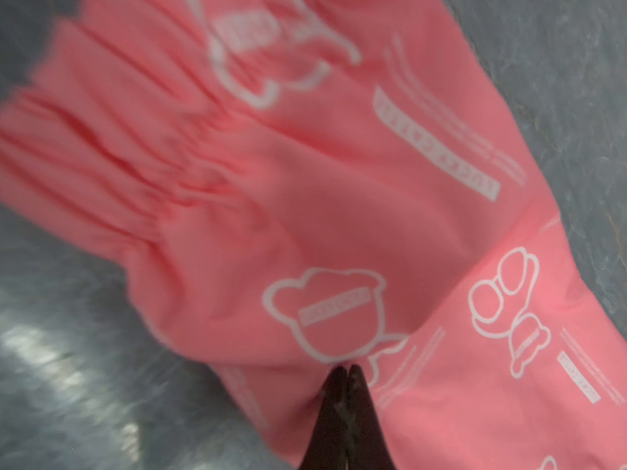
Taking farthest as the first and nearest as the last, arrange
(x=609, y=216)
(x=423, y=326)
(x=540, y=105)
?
1. (x=609, y=216)
2. (x=540, y=105)
3. (x=423, y=326)

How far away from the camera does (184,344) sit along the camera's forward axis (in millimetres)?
82

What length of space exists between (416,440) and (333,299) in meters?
0.07

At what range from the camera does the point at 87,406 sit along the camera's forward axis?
80 millimetres

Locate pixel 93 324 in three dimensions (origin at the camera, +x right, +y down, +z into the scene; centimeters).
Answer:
(-5.7, 2.2, 7.9)

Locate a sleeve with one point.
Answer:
(330, 180)

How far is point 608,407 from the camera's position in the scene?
0.14 meters

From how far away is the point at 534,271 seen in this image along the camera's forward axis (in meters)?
0.12

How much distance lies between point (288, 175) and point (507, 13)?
0.425 feet

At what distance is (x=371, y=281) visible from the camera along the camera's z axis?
0.307 ft

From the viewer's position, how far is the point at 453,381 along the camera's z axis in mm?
114

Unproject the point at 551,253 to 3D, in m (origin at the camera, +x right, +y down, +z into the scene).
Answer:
(0.125, 0.009, 0.131)

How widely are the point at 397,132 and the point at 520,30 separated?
0.306 feet

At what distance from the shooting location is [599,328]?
146 mm

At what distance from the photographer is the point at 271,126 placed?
0.267 ft

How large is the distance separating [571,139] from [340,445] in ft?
0.60

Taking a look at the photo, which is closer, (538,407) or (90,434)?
(90,434)
